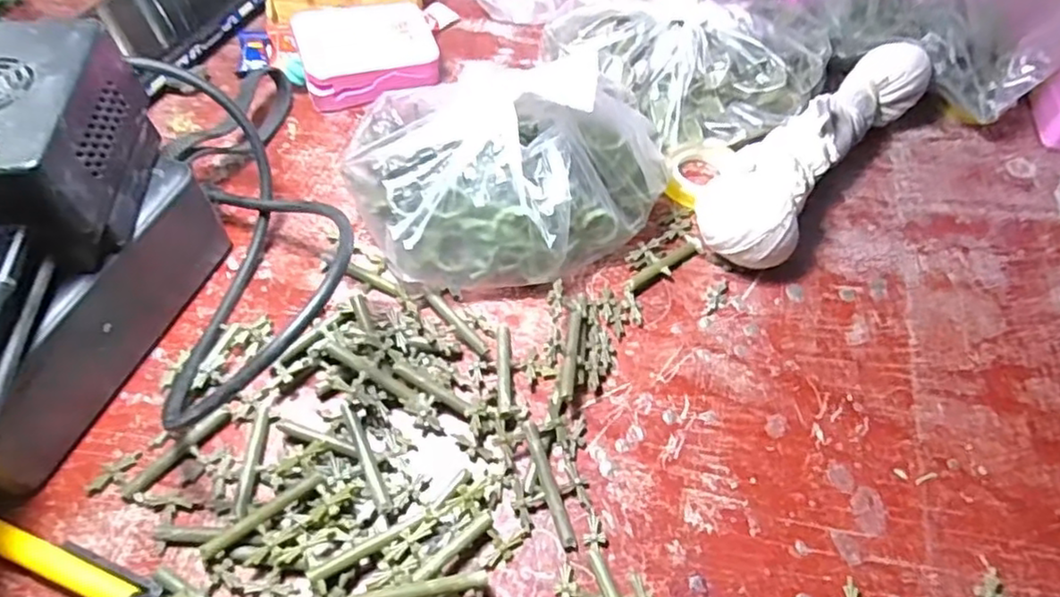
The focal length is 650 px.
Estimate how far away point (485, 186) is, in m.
0.251
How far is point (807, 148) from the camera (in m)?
0.294
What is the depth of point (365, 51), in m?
0.345
